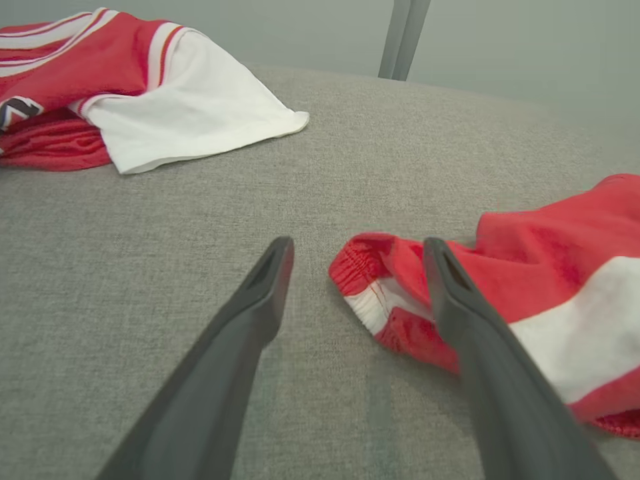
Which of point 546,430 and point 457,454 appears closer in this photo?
point 546,430

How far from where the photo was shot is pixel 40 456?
0.115 m

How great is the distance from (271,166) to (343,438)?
158 millimetres

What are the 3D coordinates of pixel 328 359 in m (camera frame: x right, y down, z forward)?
(0.004, 0.052, 0.144)

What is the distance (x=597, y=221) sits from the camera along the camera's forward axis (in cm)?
15.2

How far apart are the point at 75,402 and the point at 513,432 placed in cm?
14.5

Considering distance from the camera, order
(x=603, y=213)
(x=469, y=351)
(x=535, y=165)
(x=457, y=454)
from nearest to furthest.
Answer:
(x=469, y=351) → (x=457, y=454) → (x=603, y=213) → (x=535, y=165)

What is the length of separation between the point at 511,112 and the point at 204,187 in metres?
0.315

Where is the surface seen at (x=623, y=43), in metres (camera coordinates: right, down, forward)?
(0.652, -0.426, 0.608)

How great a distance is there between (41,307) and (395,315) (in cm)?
15.1

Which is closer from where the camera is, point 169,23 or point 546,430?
point 546,430

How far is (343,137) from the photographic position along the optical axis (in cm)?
24.5

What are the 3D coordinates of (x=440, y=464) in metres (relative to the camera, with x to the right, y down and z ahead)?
(0.047, 0.089, 0.125)

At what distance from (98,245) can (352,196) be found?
0.452 feet

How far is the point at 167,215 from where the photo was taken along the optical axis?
0.592 ft

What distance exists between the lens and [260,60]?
580mm

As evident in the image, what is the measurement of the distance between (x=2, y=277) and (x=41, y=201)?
0.153 feet

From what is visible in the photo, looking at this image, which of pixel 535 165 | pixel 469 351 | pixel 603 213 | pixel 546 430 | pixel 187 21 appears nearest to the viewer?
pixel 546 430

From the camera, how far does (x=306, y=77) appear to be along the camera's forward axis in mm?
304

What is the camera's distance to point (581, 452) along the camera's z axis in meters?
0.050

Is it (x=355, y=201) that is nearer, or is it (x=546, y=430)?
(x=546, y=430)

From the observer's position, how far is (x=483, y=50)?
60.4 centimetres

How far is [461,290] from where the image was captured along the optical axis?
0.083m
